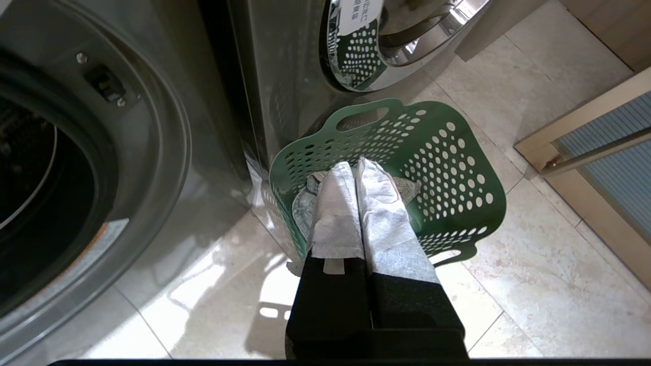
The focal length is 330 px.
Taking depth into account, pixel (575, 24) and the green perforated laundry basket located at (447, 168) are 37.1 inches apart.
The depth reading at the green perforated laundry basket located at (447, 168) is 28.8 inches.
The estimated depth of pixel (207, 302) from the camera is 30.6 inches.
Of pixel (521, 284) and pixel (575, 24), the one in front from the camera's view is pixel (521, 284).
